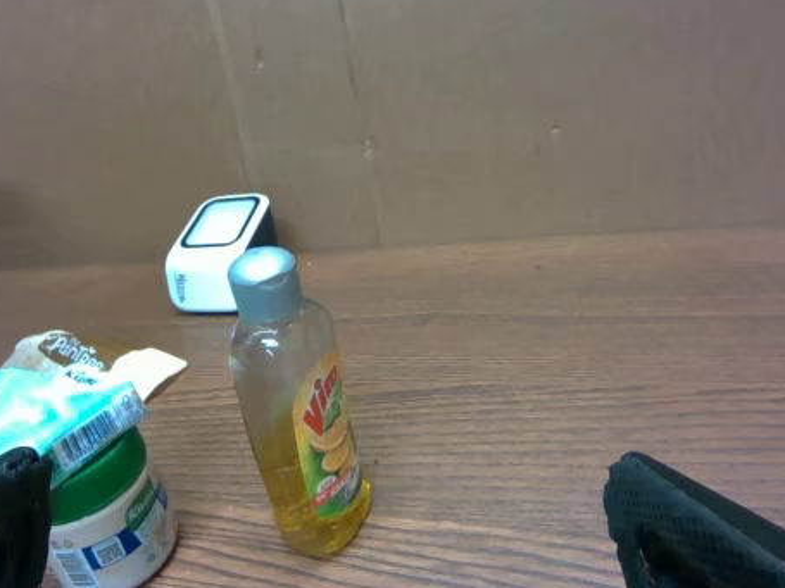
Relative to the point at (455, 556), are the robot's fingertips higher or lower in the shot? higher
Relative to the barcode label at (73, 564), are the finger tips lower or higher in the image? higher
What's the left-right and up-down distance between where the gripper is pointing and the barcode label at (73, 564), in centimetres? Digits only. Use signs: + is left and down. [+13.5, +17.6]
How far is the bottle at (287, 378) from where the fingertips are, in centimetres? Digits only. 16.1
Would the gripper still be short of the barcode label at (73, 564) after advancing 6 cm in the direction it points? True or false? true
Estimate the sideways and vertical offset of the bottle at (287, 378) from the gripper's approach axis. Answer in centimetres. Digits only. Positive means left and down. [+2.6, +7.7]
